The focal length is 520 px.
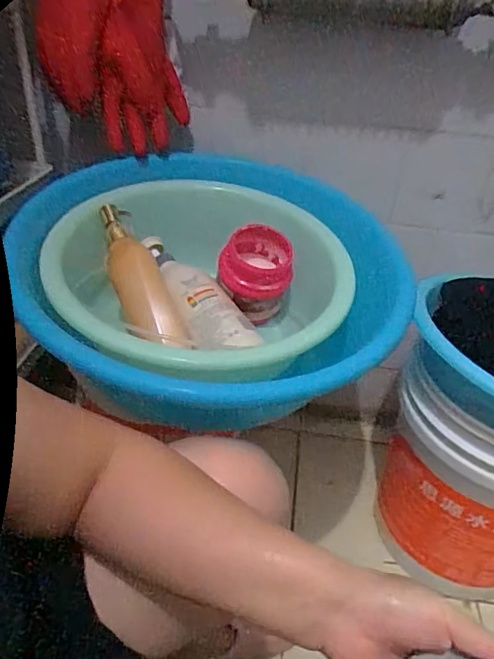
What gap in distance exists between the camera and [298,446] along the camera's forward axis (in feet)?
3.508

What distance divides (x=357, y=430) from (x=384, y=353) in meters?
0.614

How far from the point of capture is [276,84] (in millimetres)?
805

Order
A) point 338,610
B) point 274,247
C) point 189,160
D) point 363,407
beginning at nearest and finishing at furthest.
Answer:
1. point 338,610
2. point 274,247
3. point 189,160
4. point 363,407

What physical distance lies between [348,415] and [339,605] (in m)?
0.770

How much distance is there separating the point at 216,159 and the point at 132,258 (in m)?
0.259

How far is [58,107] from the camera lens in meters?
0.717

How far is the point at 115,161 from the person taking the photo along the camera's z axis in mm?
738

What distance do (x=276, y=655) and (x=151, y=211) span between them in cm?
66.5

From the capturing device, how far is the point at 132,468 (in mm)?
383

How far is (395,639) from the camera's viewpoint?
32.1 cm

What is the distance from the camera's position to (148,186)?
73.4 cm

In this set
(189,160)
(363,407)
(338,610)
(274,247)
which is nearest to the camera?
(338,610)

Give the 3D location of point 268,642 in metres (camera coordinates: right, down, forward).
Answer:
(0.030, 0.441, 0.726)

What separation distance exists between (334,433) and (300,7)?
2.540 feet

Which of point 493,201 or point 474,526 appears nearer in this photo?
point 474,526

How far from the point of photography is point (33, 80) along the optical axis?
68.2 cm

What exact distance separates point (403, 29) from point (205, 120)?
0.365 metres

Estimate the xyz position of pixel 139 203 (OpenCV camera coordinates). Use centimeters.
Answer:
(-15.6, -18.3, 75.0)

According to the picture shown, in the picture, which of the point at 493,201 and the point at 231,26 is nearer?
the point at 231,26

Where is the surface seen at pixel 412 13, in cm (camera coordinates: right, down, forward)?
(20.3, -38.8, 63.3)

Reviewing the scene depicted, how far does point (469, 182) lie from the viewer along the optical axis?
828 millimetres

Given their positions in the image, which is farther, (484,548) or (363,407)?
(363,407)
